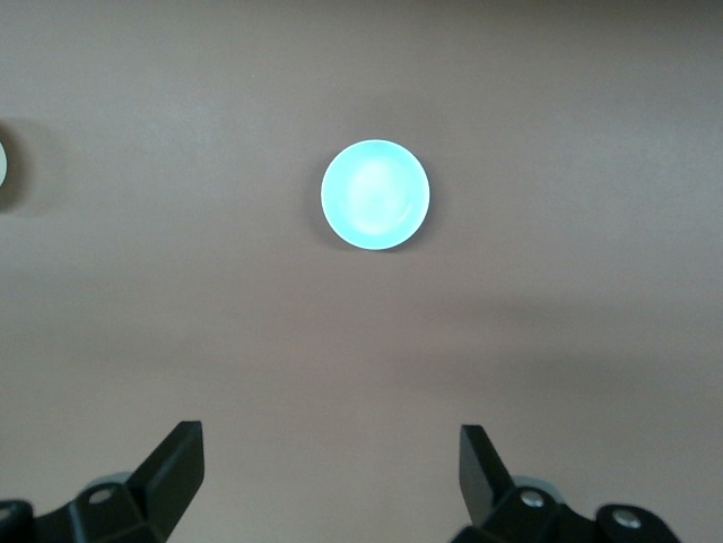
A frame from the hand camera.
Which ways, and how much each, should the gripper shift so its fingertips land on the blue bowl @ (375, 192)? 1.1 inches right, 4.4 inches up, 14.7 inches forward
